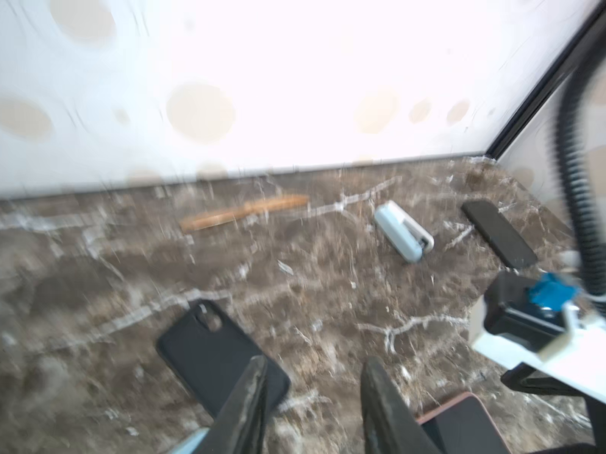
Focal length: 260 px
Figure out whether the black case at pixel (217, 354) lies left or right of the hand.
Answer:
Left.
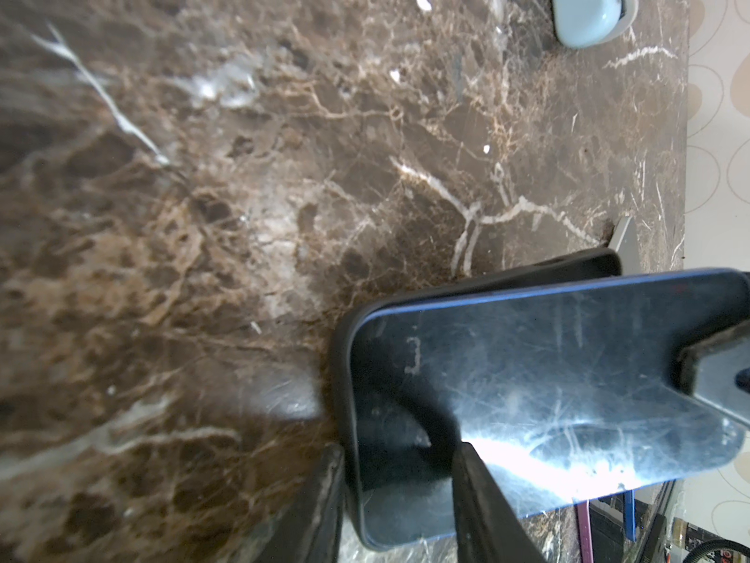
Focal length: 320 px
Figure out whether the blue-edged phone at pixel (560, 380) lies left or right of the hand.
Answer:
Right.
